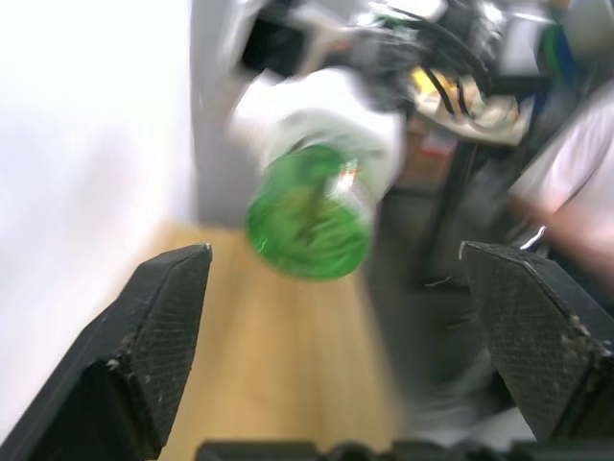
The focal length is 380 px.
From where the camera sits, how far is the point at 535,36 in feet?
0.90

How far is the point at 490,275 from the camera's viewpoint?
3.56 inches

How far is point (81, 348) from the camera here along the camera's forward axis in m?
0.06

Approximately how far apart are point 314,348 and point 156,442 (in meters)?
0.36

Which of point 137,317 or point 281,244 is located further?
point 281,244

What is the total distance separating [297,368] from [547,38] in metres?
0.36

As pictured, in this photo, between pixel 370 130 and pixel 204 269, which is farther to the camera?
pixel 370 130

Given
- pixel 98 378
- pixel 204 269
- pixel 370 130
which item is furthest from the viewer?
pixel 370 130

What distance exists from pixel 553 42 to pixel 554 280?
31.6 centimetres

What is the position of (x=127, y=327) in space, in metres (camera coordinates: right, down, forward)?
(-0.029, 0.017, 0.063)

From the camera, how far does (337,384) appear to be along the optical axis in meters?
0.37

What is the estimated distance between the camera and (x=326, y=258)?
0.447 feet

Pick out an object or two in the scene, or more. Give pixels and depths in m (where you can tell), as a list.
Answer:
- green bottle [309,222]
- white heater [322,120]: 0.146 m

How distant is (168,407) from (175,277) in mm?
25

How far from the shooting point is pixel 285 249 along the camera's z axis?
0.14 m

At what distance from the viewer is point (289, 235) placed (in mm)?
134

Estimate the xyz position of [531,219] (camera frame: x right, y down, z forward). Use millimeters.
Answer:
(539, -19, 888)

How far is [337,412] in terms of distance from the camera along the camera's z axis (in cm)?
34.2
